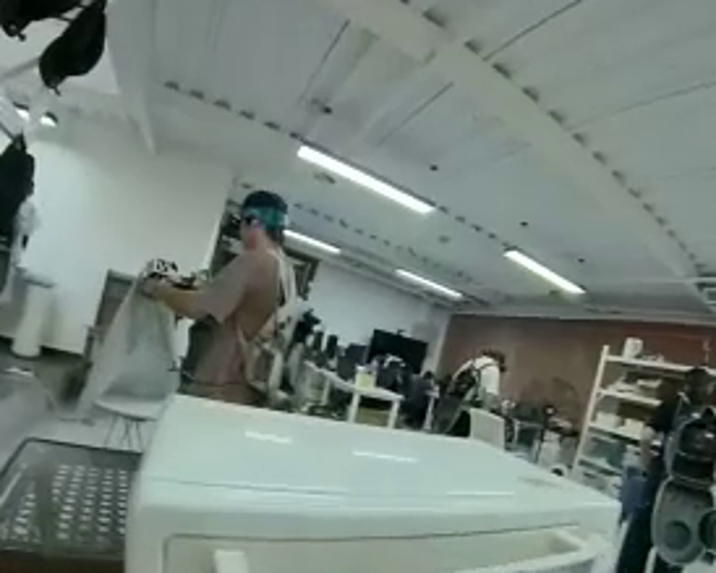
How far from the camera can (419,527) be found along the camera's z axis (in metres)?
0.224

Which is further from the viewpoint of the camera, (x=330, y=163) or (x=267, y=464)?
(x=330, y=163)

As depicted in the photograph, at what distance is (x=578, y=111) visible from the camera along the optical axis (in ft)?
7.150

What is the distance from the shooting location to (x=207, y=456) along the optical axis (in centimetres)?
24.8

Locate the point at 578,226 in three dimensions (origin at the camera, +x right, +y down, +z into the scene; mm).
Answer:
(2101, -680, 3522)

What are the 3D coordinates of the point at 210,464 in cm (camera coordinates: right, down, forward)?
(-9.6, 10.4, 23.3)

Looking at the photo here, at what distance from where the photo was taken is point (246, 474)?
229 millimetres

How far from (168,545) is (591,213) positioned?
378.4cm

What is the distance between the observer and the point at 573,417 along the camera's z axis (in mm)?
3965

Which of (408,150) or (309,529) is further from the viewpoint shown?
(408,150)

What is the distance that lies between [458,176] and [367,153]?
86.1 centimetres

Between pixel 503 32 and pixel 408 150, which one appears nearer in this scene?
pixel 503 32

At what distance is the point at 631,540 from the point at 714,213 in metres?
2.550

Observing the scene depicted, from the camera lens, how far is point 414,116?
2950 millimetres

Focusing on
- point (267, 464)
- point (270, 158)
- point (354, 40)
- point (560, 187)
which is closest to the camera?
point (267, 464)

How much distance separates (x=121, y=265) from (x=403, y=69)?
3.334m

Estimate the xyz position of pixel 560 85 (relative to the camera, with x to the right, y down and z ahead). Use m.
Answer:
(1.082, -1.233, 2.063)

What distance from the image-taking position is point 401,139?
3337 mm

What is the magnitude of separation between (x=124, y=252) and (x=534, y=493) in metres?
4.688

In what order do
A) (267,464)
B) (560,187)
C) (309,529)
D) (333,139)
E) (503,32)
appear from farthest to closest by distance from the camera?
(333,139) > (560,187) > (503,32) > (267,464) > (309,529)

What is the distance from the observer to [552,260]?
448.5cm

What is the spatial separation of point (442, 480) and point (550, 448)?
4.619 m

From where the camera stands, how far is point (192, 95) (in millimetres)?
3504
